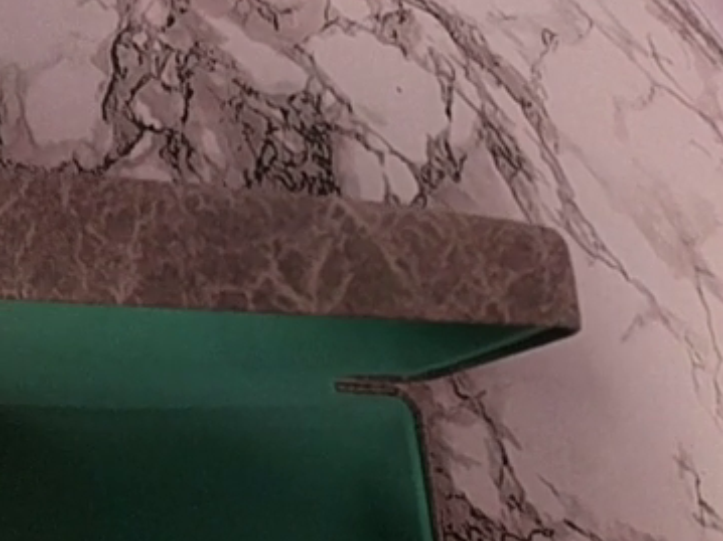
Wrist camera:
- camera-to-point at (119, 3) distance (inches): 8
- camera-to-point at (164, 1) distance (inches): 8
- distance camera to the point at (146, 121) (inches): 8
